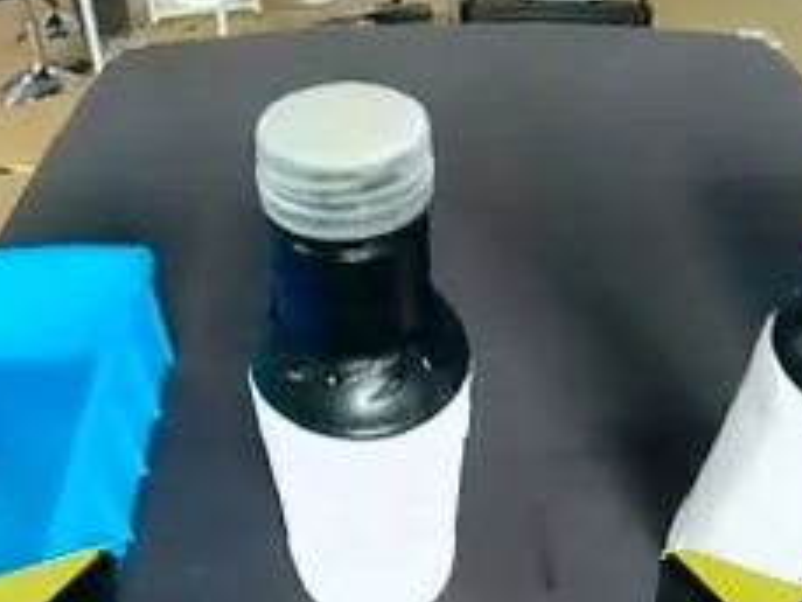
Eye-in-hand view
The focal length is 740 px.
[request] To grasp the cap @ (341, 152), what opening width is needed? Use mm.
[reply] 37
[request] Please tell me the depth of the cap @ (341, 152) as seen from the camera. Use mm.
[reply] 150
